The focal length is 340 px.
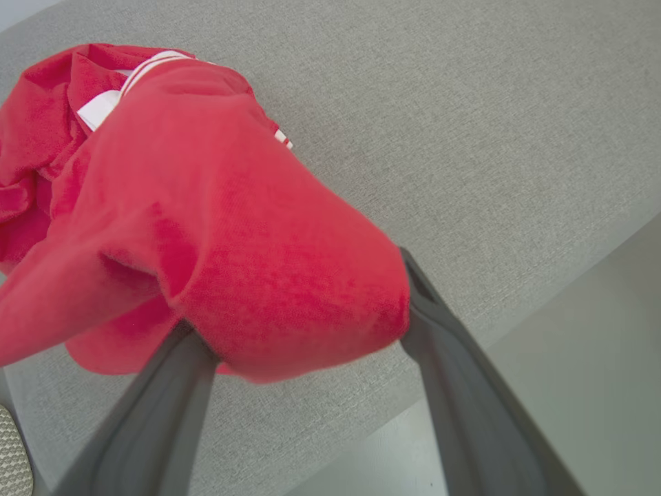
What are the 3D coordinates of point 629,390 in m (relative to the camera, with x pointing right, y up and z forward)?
(0.433, -0.207, 0.513)

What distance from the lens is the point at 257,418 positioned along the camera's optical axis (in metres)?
0.162

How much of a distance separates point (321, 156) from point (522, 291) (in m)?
0.165

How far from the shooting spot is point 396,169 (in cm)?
25.1

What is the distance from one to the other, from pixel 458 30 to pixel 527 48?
0.059 m

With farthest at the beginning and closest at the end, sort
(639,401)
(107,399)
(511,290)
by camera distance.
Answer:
1. (639,401)
2. (511,290)
3. (107,399)

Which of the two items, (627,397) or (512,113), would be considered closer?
(512,113)

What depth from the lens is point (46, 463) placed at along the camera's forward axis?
0.516 feet

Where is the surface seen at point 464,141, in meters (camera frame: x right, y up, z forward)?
(0.100, 0.079, 0.262)

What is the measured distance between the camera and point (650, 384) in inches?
20.33

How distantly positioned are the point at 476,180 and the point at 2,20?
542 mm

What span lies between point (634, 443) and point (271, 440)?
593 millimetres

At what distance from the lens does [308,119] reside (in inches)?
10.11

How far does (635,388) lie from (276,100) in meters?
0.632

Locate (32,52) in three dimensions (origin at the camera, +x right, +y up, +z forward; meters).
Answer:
(-0.261, 0.172, 0.266)

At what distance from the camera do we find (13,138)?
16.8cm

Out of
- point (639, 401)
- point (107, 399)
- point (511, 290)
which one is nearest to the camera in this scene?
point (107, 399)

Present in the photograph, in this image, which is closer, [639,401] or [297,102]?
[297,102]

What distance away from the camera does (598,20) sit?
1.012ft

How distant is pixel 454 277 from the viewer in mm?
234

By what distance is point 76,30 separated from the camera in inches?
10.78

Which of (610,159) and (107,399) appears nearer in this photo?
(107,399)

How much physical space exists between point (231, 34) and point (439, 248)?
0.794 feet
